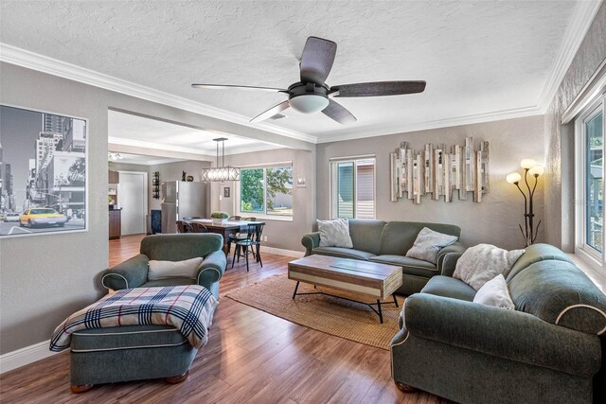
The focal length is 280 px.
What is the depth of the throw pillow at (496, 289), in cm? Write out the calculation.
Edges: (472, 300), (512, 301)
True size ≈ 25.8 cm
Size in pixels = √((512 - 472)² + (301 - 300)²) = 40 px
Depth = focal length · true size / size in pixels = 280 · 25.8 / 40 = 180.6 cm
